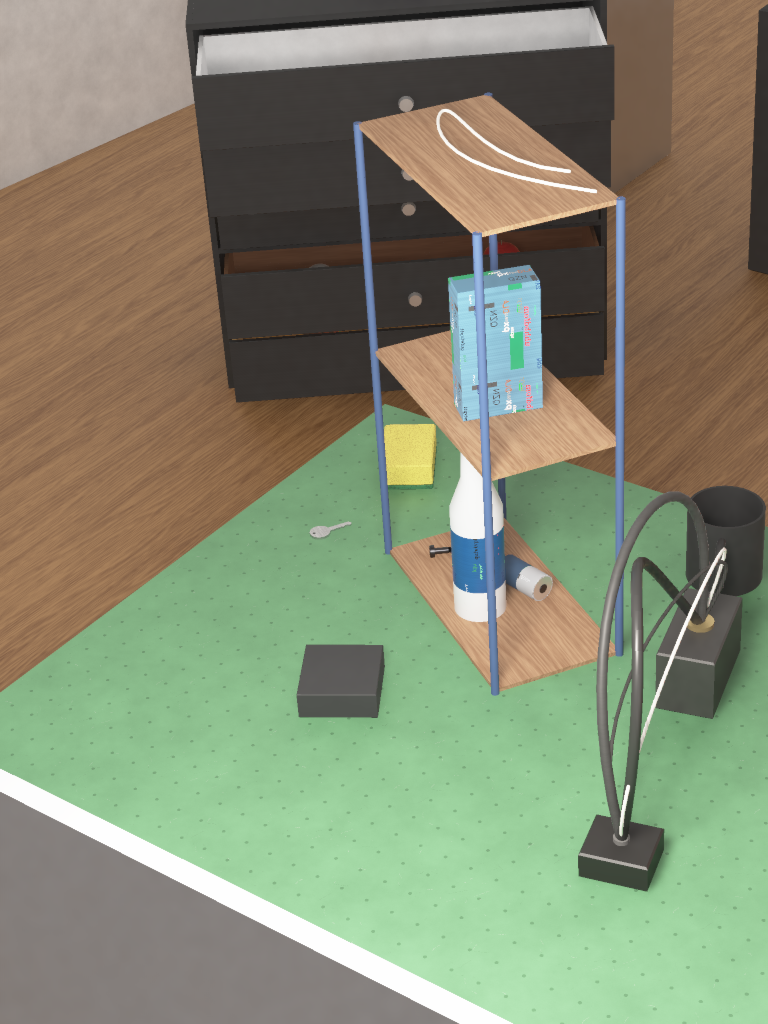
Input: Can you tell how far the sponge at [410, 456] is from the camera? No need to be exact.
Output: Roughly 2.6 metres from the viewpoint.
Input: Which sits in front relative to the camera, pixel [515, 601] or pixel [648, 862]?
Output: Pixel [648, 862] is nearer the lens.
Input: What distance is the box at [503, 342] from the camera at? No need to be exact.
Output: The depth is 2.1 metres.
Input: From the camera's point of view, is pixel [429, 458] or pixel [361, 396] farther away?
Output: The farther one is pixel [361, 396].
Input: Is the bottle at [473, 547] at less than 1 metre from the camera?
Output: no
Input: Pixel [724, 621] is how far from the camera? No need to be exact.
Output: Close to 2.2 metres.
